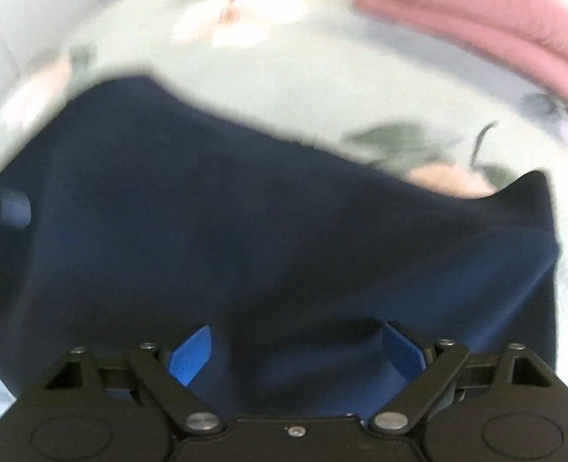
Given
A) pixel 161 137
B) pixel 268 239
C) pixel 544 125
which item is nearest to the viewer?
pixel 268 239

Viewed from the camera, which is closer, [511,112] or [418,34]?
[511,112]

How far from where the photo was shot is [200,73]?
1.163 ft

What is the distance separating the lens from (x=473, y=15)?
0.352 metres

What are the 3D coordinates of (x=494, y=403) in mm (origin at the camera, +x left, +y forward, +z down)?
(-46, 52, 37)

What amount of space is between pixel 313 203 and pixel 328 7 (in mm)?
454

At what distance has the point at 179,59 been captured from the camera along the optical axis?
0.371 metres

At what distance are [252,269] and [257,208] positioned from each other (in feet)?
0.118

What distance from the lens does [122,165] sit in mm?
191

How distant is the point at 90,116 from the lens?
208 mm

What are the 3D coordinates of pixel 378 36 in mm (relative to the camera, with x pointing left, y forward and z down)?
(-136, 400, -291)

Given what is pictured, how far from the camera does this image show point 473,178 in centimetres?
28.6

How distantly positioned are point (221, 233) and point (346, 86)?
25.9cm

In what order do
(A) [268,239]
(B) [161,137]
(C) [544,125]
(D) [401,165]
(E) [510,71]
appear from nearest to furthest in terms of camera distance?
(A) [268,239]
(B) [161,137]
(D) [401,165]
(C) [544,125]
(E) [510,71]

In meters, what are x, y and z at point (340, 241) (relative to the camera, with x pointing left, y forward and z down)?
(-0.029, 0.165, 0.005)

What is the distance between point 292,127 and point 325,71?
0.355ft

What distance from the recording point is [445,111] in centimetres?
33.0

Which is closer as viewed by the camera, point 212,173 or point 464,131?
point 212,173

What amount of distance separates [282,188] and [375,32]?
381 mm

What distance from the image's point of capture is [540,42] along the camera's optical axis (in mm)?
321

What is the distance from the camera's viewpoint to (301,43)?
0.385 meters

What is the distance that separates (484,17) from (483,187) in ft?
1.035
